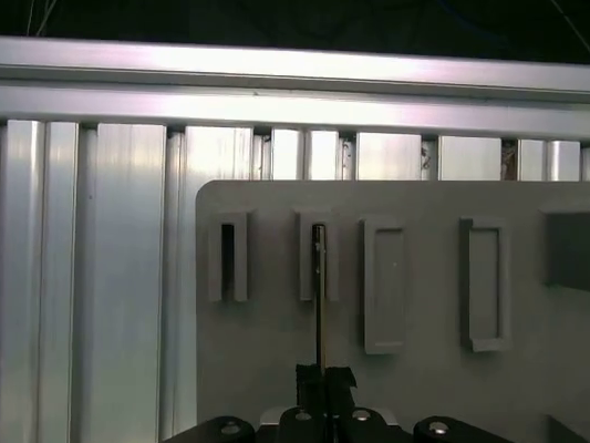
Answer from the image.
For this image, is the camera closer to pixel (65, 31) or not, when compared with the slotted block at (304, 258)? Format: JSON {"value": false}
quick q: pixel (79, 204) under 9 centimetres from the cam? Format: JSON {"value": false}
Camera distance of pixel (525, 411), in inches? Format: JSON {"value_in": 8.0}
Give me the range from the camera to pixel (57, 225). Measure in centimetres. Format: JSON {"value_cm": 19.9}
